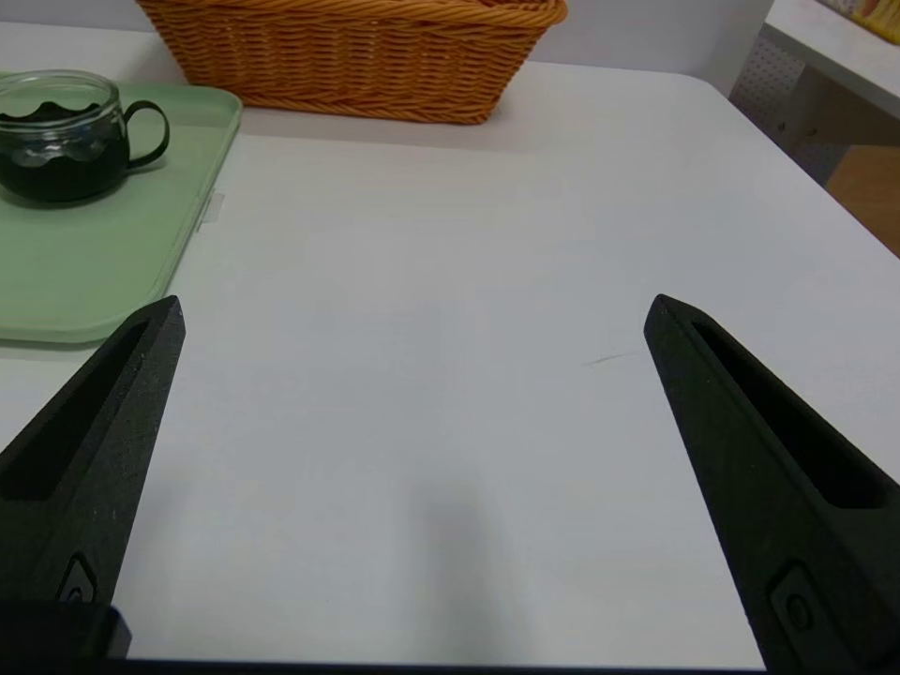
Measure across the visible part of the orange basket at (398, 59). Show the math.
Physical size ≈ 24.1 cm
Edge pixels: (178, 61), (522, 61)
Size in the image = 522 - 178 = 344 px
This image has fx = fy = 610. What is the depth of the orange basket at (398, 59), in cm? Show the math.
Depth = focal length * physical size / size in the image = 610 * 24.1 / 344 = 42.7 cm
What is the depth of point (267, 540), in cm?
20.2
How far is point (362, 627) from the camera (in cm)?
18.3
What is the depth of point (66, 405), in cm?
8.7
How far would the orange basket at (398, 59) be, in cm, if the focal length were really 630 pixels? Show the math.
Depth = focal length * physical size / size in the image = 630 * 24.1 / 344 = 44.1 cm
